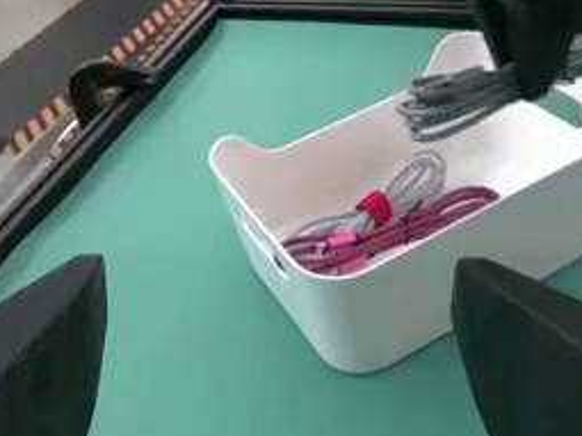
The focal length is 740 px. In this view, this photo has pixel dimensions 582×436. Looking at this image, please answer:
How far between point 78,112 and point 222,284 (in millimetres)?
255

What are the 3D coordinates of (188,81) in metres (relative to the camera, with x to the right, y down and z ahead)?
(-0.092, -0.121, 0.643)

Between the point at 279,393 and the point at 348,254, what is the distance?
8.6 cm

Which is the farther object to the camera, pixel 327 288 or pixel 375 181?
pixel 375 181

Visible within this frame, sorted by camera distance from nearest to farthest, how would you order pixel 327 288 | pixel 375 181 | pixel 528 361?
pixel 528 361
pixel 327 288
pixel 375 181

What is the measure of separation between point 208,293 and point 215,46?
11.62 inches

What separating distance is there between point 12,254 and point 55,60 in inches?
84.85

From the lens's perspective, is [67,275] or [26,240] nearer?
[67,275]

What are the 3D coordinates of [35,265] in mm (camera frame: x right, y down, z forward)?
(-181, 34, 511)

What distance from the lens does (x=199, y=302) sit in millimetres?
465

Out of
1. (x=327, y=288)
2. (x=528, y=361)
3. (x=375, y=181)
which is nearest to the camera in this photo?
(x=528, y=361)

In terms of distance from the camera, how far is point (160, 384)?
427 millimetres

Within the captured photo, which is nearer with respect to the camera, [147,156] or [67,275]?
[67,275]

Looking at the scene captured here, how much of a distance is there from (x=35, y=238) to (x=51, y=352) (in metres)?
0.478

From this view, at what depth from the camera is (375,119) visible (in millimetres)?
495

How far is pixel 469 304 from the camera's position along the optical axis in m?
0.106

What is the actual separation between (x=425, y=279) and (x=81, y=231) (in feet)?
0.887

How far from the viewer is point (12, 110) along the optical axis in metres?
2.306

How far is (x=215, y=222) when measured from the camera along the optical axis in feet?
1.678

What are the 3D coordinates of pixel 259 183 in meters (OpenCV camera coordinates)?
(-0.021, -0.022, 0.469)

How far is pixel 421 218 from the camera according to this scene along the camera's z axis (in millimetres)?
446

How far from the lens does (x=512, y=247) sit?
1.259ft

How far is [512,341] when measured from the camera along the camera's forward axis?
94 millimetres
